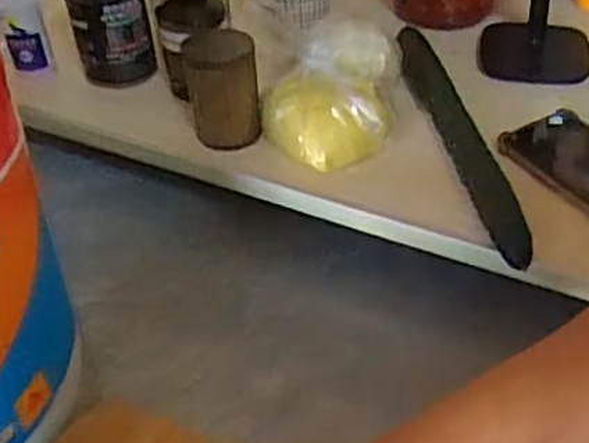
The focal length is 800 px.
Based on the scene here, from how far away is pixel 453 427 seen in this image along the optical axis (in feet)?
1.072

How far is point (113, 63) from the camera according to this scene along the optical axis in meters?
0.736

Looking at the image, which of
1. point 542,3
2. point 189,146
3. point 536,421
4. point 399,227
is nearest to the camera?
point 536,421

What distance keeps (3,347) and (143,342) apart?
146 mm

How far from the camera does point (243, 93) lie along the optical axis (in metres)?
0.626

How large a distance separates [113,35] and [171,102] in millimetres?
78

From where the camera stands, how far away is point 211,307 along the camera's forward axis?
0.628 meters

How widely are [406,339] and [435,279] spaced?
60 millimetres

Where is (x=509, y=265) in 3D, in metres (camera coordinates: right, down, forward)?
(0.148, 0.031, 0.535)

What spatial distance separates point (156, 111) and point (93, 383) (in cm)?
24.4

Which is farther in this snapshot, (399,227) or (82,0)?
(82,0)

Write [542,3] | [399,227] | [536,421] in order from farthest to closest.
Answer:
[542,3] > [399,227] > [536,421]

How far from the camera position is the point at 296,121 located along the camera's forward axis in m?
0.610

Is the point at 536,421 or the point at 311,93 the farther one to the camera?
the point at 311,93

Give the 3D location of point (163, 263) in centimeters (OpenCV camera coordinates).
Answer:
(-10.4, 3.4, 67.0)

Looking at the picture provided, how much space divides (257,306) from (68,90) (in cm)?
26.7

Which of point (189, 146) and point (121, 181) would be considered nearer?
point (189, 146)

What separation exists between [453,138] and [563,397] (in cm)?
32.9

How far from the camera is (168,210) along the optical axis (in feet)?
2.334

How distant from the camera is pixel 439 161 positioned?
0.614 m

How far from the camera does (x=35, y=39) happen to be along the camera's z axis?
75.1 cm

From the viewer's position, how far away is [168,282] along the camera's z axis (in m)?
0.652

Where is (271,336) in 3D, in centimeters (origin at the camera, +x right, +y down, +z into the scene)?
(-1.5, 8.6, 60.5)
